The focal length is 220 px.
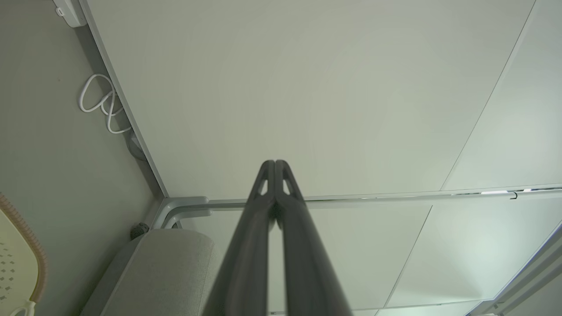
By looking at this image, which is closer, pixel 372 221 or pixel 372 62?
pixel 372 62

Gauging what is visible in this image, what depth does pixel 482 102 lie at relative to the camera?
678 mm

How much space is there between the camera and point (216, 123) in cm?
71.6

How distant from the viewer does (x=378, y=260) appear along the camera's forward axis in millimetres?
1163

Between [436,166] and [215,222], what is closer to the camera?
[436,166]

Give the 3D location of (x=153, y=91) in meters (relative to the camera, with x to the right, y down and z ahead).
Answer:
(-0.393, -0.188, 0.649)

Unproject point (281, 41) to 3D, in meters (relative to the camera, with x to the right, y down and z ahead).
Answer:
(0.001, -0.306, 0.582)

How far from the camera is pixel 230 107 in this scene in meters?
0.687

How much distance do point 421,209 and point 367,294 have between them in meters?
0.796

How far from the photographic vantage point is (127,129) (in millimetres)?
757

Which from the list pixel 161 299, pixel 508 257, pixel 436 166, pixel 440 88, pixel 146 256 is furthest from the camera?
pixel 508 257

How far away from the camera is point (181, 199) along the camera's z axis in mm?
918

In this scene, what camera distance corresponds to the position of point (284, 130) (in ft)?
2.418

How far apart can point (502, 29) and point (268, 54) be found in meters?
0.659

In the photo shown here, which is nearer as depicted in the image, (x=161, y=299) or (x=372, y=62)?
(x=161, y=299)

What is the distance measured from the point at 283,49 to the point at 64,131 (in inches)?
24.43

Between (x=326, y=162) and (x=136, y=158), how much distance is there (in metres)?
0.736

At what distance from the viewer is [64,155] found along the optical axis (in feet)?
1.724

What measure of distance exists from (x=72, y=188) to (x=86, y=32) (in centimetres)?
45.7

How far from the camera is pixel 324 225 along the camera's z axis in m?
1.008

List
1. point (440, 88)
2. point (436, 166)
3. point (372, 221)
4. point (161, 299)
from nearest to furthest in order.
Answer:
point (161, 299) → point (440, 88) → point (436, 166) → point (372, 221)

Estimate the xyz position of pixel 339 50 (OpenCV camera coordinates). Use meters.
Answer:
(0.163, -0.286, 0.597)

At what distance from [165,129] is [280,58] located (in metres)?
0.453
